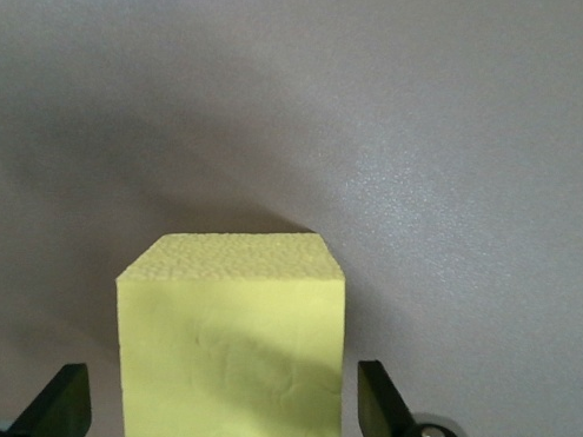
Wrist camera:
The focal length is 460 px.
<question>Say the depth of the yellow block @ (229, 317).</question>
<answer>Maybe 115 mm.</answer>
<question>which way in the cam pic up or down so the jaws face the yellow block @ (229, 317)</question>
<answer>Should be up.</answer>
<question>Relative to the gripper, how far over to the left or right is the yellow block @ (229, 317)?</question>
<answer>About 4 mm right, I think.</answer>
